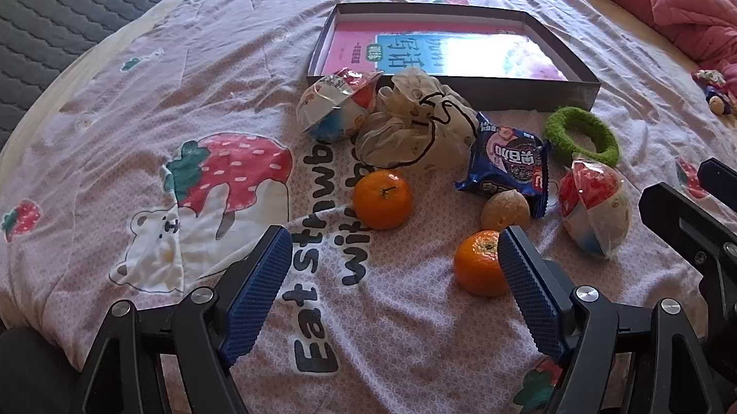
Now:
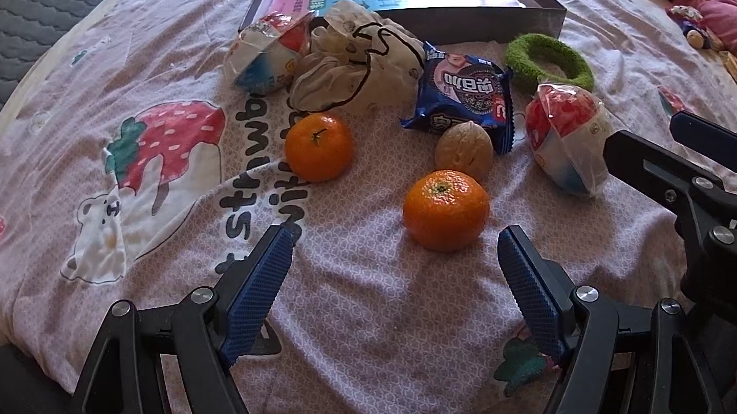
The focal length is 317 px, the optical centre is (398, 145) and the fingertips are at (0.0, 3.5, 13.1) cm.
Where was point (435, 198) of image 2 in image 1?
[484, 254]
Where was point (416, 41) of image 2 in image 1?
[471, 111]
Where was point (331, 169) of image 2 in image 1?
[393, 221]
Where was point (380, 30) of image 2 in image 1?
[444, 102]
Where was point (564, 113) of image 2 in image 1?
[592, 189]
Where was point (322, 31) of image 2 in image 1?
[388, 92]
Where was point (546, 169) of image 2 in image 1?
[571, 234]
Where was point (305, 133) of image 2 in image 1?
[375, 187]
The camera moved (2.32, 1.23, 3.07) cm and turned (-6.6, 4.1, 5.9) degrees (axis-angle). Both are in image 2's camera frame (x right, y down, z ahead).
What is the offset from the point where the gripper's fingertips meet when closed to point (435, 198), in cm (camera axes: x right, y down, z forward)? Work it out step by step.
In image 1: (484, 254)
Lens distortion: too large to triangulate
Depth by eye ≈ 13.9 cm
Right of the camera = (x - centre x) × depth / focal length = (435 - 398) × 13.9 / 317 = 1.6 cm
Down from the camera = (y - centre y) × depth / focal length = (198 - 145) × 13.9 / 317 = 2.3 cm
Offset = (right, down, depth) - fingertips = (1.6, 2.3, 13.9) - (0.0, 3.5, 13.1) = (1.6, -1.2, 0.8) cm
Between the fingers? maybe
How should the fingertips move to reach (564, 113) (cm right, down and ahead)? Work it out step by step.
In image 1: (592, 189)
Lens distortion: too large to triangulate
Depth by eye ≈ 15.1 cm
Right of the camera ≈ 8.8 cm
Down from the camera ≈ -1.7 cm
Offset = (right, down, depth) - fingertips = (8.8, -1.7, 15.1) - (0.0, 3.5, 13.1) = (8.8, -5.2, 2.0) cm
Between the fingers? no
